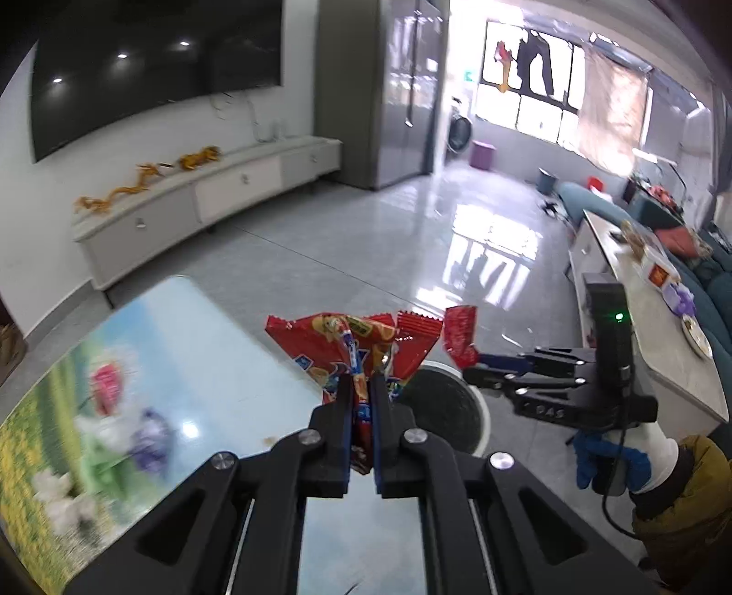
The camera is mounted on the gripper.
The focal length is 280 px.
The point at column 195, row 224 appears at a camera distance of 3.9 ft.
The point at column 505, row 102 appears at a camera distance of 8.8 ft.
The point at column 366, row 241 appears at a camera distance of 4.6 ft.
The point at column 391, row 203 appears at a camera distance of 6.1 ft.
The point at column 128, row 338 appears at a camera distance of 0.9 ft.
The point at column 293, row 381 appears at a camera distance of 0.9 ft.
The point at column 401, row 104 is at a depth of 5.5 ft.
The distance separating the point at column 366, row 241 and the point at column 401, row 104 is roughly 4.1 ft.
